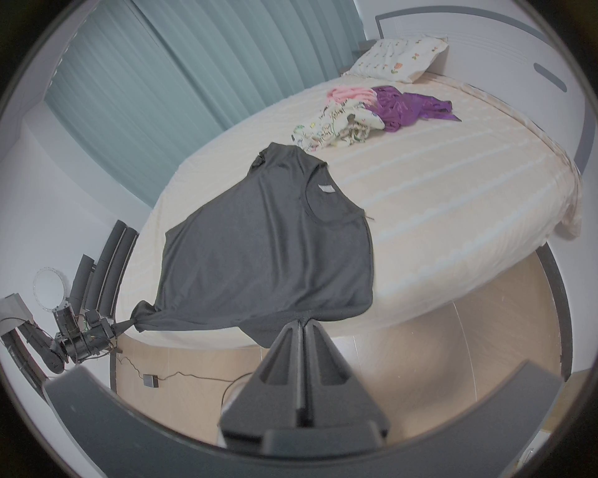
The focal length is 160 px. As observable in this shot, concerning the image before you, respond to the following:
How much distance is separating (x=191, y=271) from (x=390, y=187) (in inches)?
19.47

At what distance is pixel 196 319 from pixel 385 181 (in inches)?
19.18

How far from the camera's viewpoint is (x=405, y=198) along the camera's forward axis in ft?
0.82

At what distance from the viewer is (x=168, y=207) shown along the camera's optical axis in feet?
2.38

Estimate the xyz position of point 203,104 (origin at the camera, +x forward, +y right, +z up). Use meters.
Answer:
(1.114, -0.907, 1.282)

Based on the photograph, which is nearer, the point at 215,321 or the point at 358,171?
the point at 215,321

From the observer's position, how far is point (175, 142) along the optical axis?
4.394 ft

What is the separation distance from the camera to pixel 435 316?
17.49 inches

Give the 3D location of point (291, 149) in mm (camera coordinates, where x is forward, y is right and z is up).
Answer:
(433, -22, 260)

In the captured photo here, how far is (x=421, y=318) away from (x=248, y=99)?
6.486 ft

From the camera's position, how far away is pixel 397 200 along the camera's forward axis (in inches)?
10.00

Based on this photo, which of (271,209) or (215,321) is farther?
(271,209)

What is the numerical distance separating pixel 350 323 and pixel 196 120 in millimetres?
1991

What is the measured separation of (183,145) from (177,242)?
165.4 centimetres

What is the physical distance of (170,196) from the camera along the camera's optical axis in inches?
32.67

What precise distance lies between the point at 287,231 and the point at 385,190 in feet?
0.67

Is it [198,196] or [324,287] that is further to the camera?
[198,196]

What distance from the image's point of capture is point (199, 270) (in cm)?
35.3

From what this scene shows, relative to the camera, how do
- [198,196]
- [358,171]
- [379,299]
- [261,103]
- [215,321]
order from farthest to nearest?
[261,103] > [198,196] > [358,171] > [215,321] > [379,299]

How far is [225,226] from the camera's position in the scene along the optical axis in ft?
1.31

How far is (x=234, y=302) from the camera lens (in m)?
0.28

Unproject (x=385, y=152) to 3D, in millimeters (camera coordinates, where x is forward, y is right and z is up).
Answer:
(323, 204, 203)

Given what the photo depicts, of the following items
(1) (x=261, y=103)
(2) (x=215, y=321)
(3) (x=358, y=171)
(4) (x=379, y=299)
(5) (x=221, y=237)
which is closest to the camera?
(4) (x=379, y=299)
